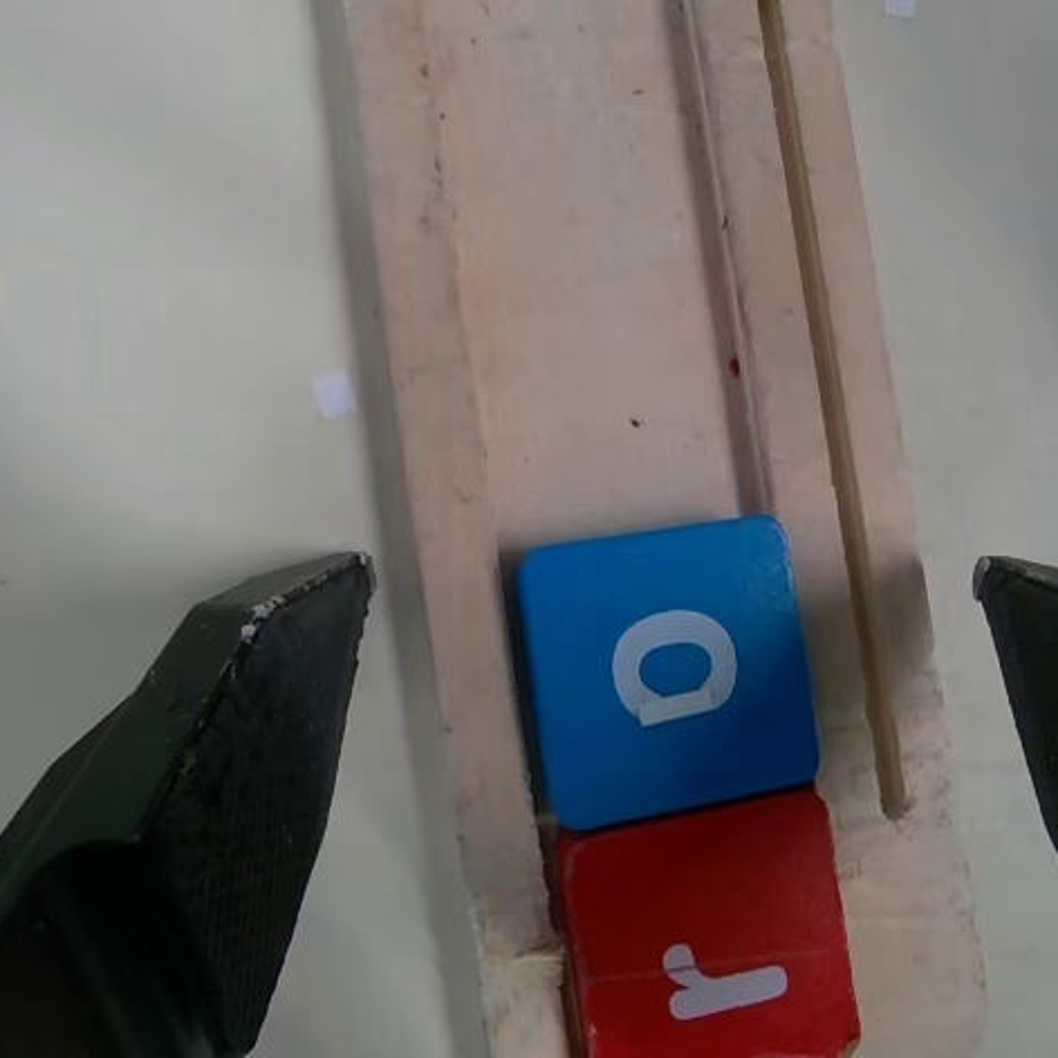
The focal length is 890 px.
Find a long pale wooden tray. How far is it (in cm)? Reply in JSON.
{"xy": [628, 272], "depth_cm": 10.9}
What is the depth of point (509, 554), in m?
0.103
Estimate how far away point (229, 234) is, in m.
0.103
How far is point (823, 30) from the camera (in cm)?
11.3
